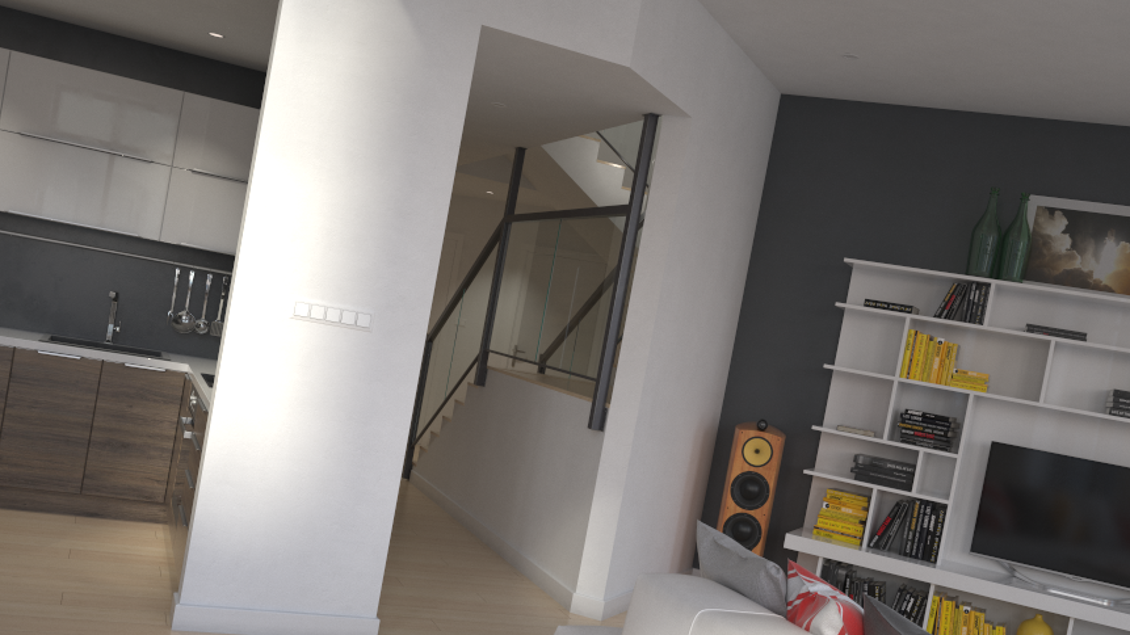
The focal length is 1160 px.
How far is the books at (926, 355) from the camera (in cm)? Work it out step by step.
Edge pixels: (929, 335), (921, 381)
True span ≈ 25.8 cm
Apparent span = √((929 - 921)² + (381 - 335)²) = 47 px
Distance from the camera = focal length · true span / apparent span = 1160 · 25.8 / 47 = 636.8 cm
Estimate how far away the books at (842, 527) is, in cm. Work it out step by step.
Edge pixels: (816, 520), (863, 531)
True span ≈ 26.8 cm
Apparent span = √((863 - 816)² + (531 - 520)²) = 48 px
Distance from the camera = focal length · true span / apparent span = 1160 · 26.8 / 48 = 647.7 cm
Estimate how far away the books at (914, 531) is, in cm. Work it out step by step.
Edge pixels: (920, 500), (906, 556)
True span ≈ 31.6 cm
Apparent span = √((920 - 906)² + (556 - 500)²) = 58 px
Distance from the camera = focal length · true span / apparent span = 1160 · 31.6 / 58 = 632.0 cm
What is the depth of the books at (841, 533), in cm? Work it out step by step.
Edge pixels: (813, 527), (862, 536)
True span ≈ 27.8 cm
Apparent span = √((862 - 813)² + (536 - 527)²) = 50 px
Distance from the camera = focal length · true span / apparent span = 1160 · 27.8 / 50 = 645.0 cm
